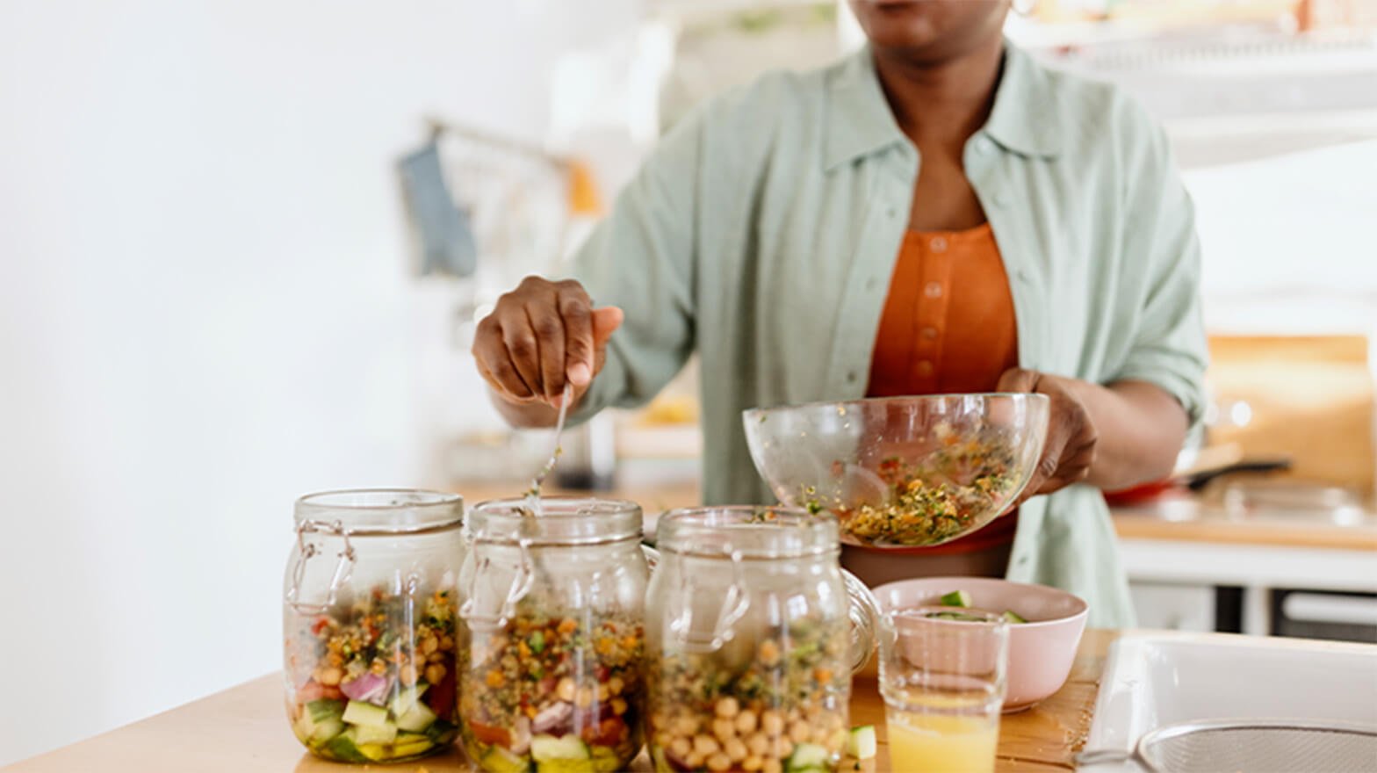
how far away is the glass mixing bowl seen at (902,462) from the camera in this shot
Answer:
1.152 m
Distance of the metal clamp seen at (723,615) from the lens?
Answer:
0.967 m
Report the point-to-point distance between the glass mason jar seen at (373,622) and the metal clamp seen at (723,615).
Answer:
0.220 m
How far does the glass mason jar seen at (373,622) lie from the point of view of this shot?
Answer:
1.051 m
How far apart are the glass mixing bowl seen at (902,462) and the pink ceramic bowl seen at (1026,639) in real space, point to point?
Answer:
0.135 m
